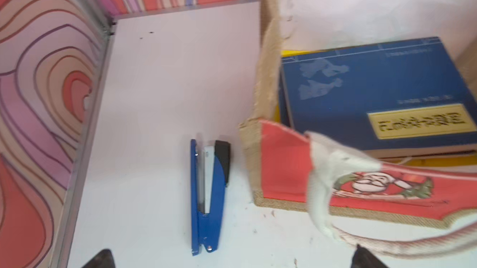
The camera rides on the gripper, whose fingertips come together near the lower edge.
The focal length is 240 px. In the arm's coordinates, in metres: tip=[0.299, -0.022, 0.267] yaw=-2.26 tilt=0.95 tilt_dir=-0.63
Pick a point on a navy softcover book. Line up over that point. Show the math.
Navy softcover book: at (385, 96)
Where the gripper would land: (247, 262)
Offset right in the picture ≈ 0.156 m
Offset up in the picture ≈ 0.148 m
Picture right, in the arm's axes = (cos(yaw), sin(yaw)) = (cos(-2.26), sin(-2.26)) = (-0.636, -0.772)
Picture up, in the arm's axes = (-sin(yaw), cos(yaw)) = (0.772, -0.636)
Move = offset right × picture right + offset up × picture up = 0.156 × (-0.636, -0.772) + 0.148 × (0.772, -0.636) = (0.015, -0.215) m
Goal = tip + move = (0.299, -0.022) + (0.015, -0.215) = (0.314, -0.237) m
Length of the move = √(0.015² + (-0.215)²) = 0.216 m
Already lined up (within 0.02 m)? 0.216 ≥ 0.02, so no
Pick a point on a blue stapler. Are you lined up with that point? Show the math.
Blue stapler: at (211, 164)
Where the gripper would land: (247, 262)
Offset right in the picture ≈ -0.049 m
Offset up in the picture ≈ 0.122 m
Picture right, in the arm's axes = (cos(yaw), sin(yaw)) = (cos(-2.26), sin(-2.26)) = (-0.636, -0.772)
Picture up, in the arm's axes = (-sin(yaw), cos(yaw)) = (0.772, -0.636)
Move = offset right × picture right + offset up × picture up = -0.049 × (-0.636, -0.772) + 0.122 × (0.772, -0.636) = (0.125, -0.040) m
Goal = tip + move = (0.299, -0.022) + (0.125, -0.040) = (0.424, -0.062) m
Length of the move = √(0.125² + (-0.040)²) = 0.131 m
Lined up (within 0.02 m)? 0.131 ≥ 0.02, so no
